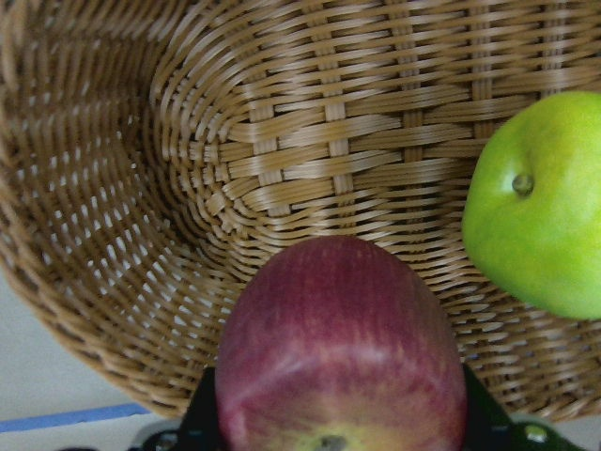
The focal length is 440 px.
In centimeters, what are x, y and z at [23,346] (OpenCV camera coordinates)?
(-16.0, 6.9, 24.9)

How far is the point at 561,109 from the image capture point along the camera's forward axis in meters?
0.150

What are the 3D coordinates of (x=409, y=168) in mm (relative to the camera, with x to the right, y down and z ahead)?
(50, -27, 205)

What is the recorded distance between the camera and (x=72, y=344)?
173mm

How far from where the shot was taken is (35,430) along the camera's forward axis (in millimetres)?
273

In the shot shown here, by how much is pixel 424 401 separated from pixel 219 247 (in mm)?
146

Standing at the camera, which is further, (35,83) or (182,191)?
(182,191)

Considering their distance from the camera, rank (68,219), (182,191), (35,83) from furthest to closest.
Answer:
(182,191)
(68,219)
(35,83)

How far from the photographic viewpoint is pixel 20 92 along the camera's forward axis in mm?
141

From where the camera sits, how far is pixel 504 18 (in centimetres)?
18.4

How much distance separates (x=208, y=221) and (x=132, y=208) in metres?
0.036

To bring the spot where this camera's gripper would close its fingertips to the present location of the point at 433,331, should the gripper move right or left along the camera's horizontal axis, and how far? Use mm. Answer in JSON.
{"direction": "right", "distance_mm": 21}

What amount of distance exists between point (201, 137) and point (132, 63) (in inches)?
1.63

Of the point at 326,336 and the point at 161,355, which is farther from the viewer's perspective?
the point at 161,355

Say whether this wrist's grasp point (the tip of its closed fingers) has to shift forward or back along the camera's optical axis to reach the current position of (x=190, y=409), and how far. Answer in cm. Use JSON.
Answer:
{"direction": "back", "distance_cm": 3.8}

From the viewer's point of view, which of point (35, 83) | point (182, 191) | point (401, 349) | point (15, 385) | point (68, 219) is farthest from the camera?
point (15, 385)

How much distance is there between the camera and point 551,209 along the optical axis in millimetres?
144

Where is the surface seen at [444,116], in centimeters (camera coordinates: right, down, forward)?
(6.5, -5.0, 19.8)

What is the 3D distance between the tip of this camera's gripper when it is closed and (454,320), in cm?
9.1

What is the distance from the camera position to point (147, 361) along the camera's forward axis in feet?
0.607

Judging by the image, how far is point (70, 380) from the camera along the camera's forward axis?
0.848ft

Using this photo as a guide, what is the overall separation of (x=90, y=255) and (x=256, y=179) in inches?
3.15

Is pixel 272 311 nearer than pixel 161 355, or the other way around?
pixel 272 311

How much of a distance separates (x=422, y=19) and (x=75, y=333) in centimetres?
18.9

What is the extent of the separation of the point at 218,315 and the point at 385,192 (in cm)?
10.3

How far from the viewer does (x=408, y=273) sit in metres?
0.129

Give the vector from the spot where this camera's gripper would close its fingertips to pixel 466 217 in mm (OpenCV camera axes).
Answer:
(56, -61, 20)
